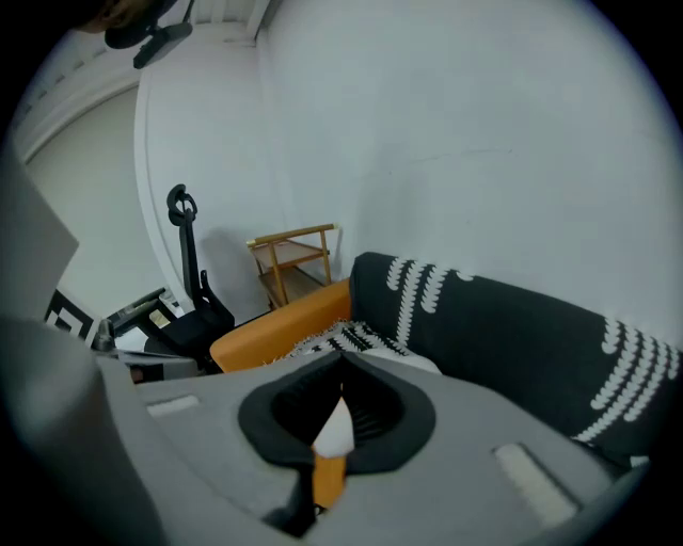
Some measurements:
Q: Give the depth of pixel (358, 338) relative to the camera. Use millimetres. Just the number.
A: 573
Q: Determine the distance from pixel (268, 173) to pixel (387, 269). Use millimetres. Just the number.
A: 1149
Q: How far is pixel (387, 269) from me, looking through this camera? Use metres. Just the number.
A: 0.52
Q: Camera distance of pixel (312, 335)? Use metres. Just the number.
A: 0.59
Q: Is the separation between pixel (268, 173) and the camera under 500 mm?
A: nope
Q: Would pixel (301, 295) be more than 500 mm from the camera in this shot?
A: yep
